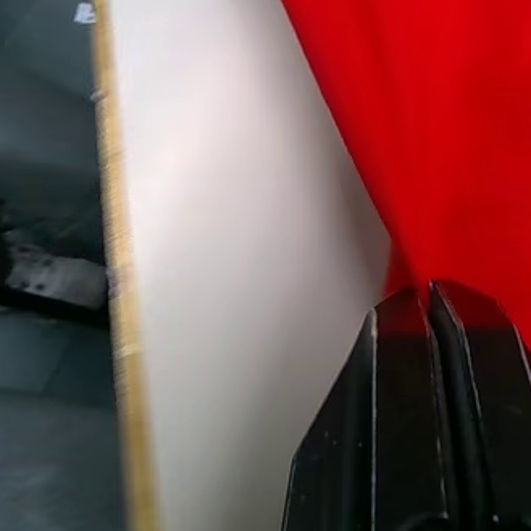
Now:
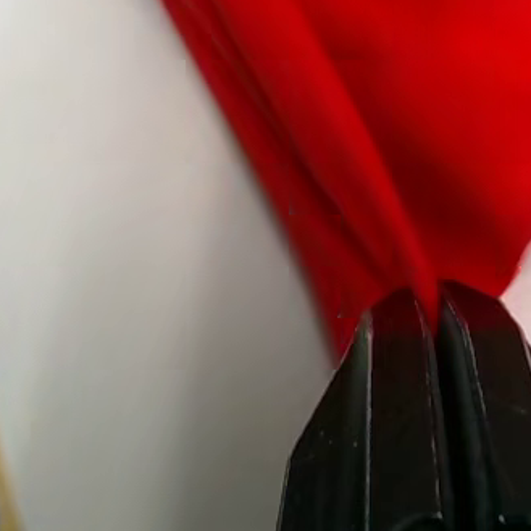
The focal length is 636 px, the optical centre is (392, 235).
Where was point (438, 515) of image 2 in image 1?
on the gripper
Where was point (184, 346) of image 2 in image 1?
hidden
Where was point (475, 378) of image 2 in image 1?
on the gripper
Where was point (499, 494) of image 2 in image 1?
on the gripper
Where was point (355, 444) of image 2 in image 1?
on the gripper
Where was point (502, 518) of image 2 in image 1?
on the gripper
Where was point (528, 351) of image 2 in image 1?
on the gripper
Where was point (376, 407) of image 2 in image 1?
on the gripper
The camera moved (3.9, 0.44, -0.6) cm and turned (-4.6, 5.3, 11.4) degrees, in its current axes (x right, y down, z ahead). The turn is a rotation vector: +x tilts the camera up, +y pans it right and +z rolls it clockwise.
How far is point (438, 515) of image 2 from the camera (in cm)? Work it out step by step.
In image 1: it moves with the camera, so can't triangulate
Depth by eye ≈ 5.6 cm
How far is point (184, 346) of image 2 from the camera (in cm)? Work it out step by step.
In image 1: hidden, so can't triangulate
Depth by eye ≈ 12.7 cm
